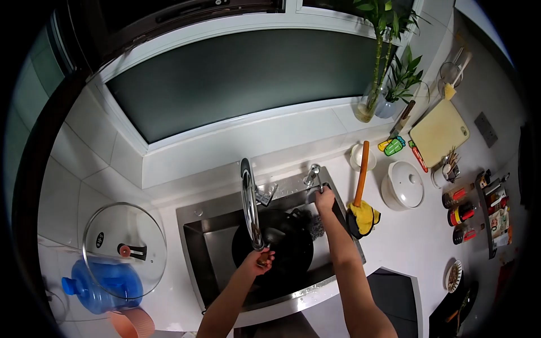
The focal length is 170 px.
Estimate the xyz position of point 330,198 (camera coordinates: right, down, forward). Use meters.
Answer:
(0.224, 0.112, 0.578)

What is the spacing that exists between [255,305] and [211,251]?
0.341 metres

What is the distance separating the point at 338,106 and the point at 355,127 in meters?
0.118

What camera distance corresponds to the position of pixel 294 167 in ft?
2.287

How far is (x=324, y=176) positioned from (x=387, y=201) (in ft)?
1.006

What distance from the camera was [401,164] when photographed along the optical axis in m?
0.562

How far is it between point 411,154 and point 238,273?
1030 mm

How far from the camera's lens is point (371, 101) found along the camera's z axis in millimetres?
579

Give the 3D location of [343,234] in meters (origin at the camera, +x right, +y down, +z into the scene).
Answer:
(0.213, 0.190, 0.422)

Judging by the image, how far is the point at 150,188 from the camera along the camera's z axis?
0.530 m

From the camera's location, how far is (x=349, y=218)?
591mm

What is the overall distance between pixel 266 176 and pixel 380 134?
2.105 feet

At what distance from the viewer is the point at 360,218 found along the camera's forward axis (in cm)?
55.8

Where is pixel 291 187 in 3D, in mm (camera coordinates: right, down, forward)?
(95, 82, 663)

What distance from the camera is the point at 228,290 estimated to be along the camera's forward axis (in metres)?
0.352

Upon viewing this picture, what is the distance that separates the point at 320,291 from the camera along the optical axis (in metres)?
0.479

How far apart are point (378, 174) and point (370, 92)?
37.0cm

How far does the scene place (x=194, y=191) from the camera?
0.601 meters
